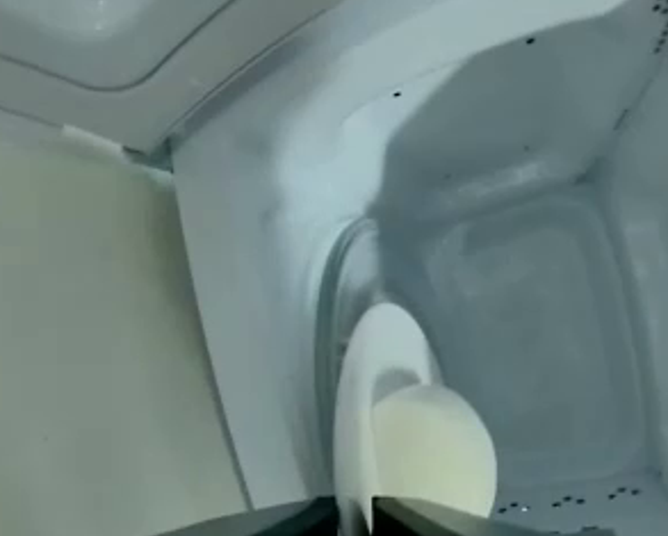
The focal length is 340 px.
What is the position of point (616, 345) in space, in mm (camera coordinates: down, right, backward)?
(63, 262, -255)

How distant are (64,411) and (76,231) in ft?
0.20

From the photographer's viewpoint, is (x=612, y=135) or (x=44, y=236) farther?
(x=612, y=135)

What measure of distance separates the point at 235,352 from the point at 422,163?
18.2 cm

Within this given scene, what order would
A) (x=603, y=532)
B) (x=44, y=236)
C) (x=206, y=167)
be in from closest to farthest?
(x=44, y=236)
(x=206, y=167)
(x=603, y=532)

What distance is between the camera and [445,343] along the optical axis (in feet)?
1.05

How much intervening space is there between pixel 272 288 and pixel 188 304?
4.5 centimetres

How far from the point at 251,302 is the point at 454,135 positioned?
165mm

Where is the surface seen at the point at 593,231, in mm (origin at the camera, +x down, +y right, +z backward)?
(-42, 239, -274)

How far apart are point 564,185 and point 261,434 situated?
1.036 feet

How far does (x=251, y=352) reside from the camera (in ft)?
0.38

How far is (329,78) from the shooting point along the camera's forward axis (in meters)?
0.11

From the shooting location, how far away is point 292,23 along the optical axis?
0.09 metres

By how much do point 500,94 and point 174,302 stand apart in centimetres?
18.4

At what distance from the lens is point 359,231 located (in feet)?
0.63

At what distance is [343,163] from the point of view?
0.584 ft

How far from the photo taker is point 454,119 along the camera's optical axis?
7.34 inches

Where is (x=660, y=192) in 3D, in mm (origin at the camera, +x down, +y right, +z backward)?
(-59, 209, -172)

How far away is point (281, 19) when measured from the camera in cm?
9.0

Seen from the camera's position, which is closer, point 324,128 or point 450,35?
point 450,35

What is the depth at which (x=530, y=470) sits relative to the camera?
10.76 inches

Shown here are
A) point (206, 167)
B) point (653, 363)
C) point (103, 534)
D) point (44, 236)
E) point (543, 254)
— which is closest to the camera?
point (103, 534)

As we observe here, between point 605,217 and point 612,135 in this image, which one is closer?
point 612,135
